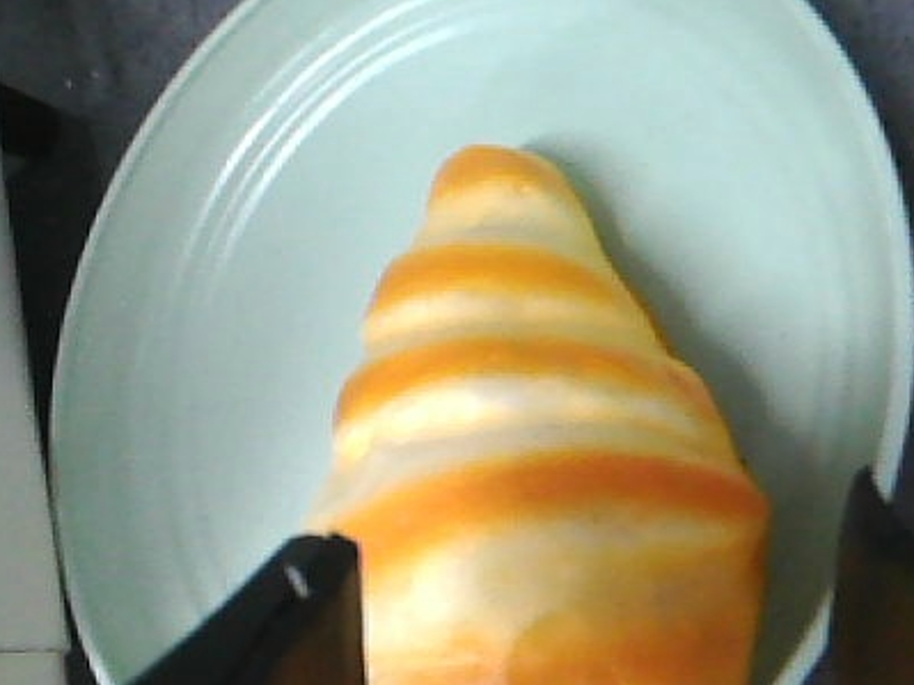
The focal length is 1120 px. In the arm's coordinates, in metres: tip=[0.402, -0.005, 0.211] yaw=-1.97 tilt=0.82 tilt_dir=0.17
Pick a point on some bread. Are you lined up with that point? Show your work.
Bread: at (553, 509)
Spot straight below the gripper: (874, 625)
Gap right in the picture ≈ -0.021 m
Gap up in the picture ≈ 0.015 m
Picture right, in the arm's axes = (cos(yaw), sin(yaw)) = (cos(-1.97), sin(-1.97)) = (-0.389, -0.921)
Picture up, in the arm's axes = (-sin(yaw), cos(yaw)) = (0.921, -0.389)
Move = gap right · picture right + gap up · picture up = -0.021 · (-0.389, -0.921) + 0.015 · (0.921, -0.389) = (0.022, 0.014) m
Target = tip + move = (0.402, -0.005) + (0.022, 0.014) = (0.424, 0.009) m
Length of the move = √(0.022² + 0.014²) = 0.026 m
Lined up (within 0.02 m)? 0.026 ≥ 0.02, so no
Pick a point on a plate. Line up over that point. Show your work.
Plate: at (571, 19)
Spot straight below the gripper: (874, 625)
Gap right in the picture ≈ -0.046 m
Gap up in the picture ≈ 0.124 m
Picture right, in the arm's axes = (cos(yaw), sin(yaw)) = (cos(-1.97), sin(-1.97)) = (-0.389, -0.921)
Picture up, in the arm's axes = (-sin(yaw), cos(yaw)) = (0.921, -0.389)
Move = gap right · picture right + gap up · picture up = -0.046 · (-0.389, -0.921) + 0.124 · (0.921, -0.389) = (0.132, -0.006) m
Target = tip + move = (0.402, -0.005) + (0.132, -0.006) = (0.534, -0.011) m
Length of the move = √(0.132² + (-0.006)²) = 0.132 m
Lined up to begin with (within 0.02 m)? 0.132 ≥ 0.02, so no
